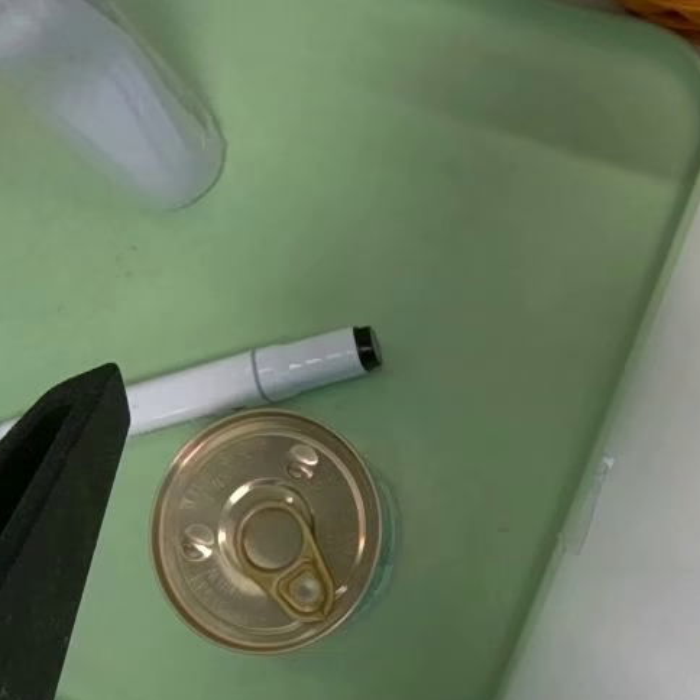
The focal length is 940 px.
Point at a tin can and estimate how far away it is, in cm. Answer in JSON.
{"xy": [274, 519], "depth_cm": 25.8}
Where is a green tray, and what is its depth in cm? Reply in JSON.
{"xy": [473, 126], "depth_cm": 30.2}
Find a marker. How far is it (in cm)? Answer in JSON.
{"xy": [261, 375], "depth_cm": 28.5}
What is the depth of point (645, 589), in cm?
27.1
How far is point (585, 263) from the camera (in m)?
0.288
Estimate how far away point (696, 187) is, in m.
0.280
